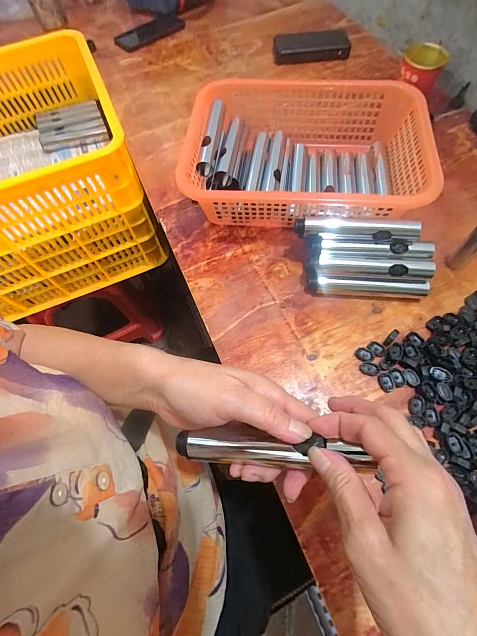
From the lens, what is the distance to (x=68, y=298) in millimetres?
713

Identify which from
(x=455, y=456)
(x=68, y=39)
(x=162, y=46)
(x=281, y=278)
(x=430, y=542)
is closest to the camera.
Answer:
(x=430, y=542)

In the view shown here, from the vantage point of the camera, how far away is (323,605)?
69.5cm

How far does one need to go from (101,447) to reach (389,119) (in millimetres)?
589

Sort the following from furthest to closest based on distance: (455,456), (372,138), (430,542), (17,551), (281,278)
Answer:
(372,138) > (281,278) > (455,456) > (17,551) > (430,542)

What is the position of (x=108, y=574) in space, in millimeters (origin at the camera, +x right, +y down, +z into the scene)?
(-83, 165, 197)

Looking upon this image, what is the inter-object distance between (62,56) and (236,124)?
47.5 centimetres

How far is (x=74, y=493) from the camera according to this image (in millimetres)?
205

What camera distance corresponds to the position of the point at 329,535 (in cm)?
30.4

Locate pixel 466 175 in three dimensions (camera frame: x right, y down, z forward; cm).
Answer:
(36.8, -23.1, 49.5)

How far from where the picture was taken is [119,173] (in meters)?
0.516

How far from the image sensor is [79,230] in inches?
22.97

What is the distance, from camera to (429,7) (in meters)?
0.557

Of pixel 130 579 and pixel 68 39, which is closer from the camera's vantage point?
pixel 130 579

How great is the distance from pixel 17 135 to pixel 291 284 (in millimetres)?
756

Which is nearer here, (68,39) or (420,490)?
(420,490)

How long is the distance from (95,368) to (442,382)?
1.201 ft

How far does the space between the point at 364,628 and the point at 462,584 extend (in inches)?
8.55

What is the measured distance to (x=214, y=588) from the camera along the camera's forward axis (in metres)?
0.331

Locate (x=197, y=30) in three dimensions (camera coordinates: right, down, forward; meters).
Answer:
(-0.098, -0.686, 0.732)

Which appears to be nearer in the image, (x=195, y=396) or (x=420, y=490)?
(x=420, y=490)

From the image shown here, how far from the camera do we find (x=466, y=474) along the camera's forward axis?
31.0 centimetres

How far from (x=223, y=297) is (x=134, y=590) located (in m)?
0.309
